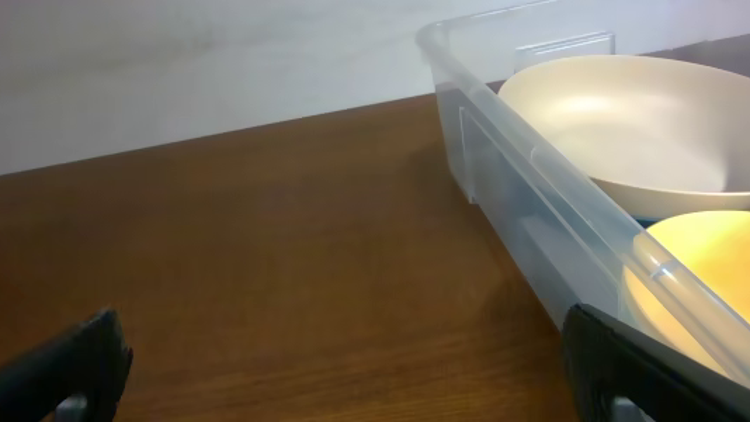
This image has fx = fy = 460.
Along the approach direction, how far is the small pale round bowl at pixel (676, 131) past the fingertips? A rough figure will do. Estimated 28 cm.
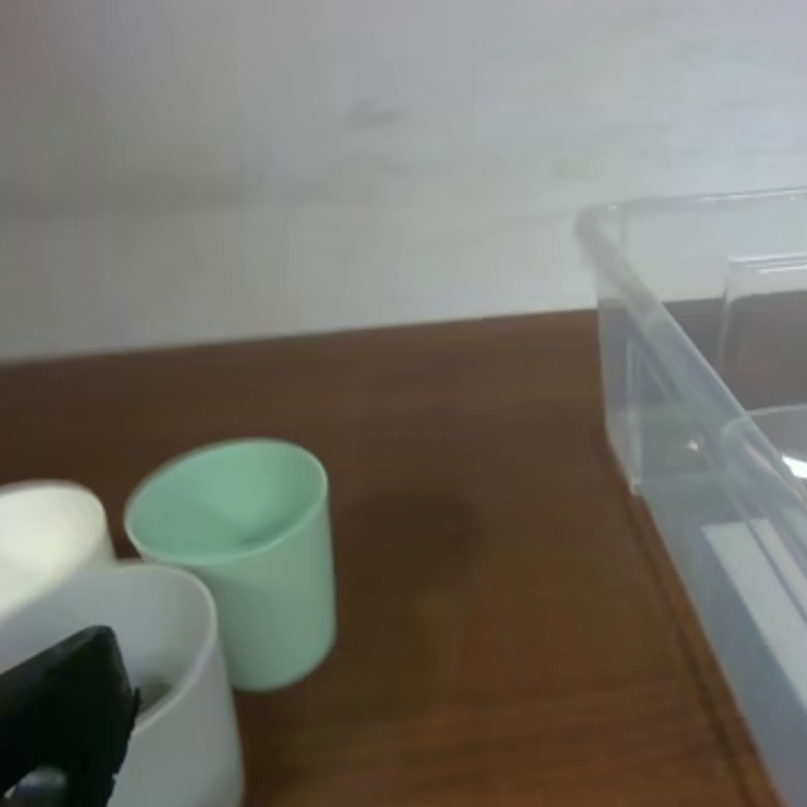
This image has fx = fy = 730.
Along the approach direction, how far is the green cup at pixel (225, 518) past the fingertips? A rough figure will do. Estimated 20 cm.
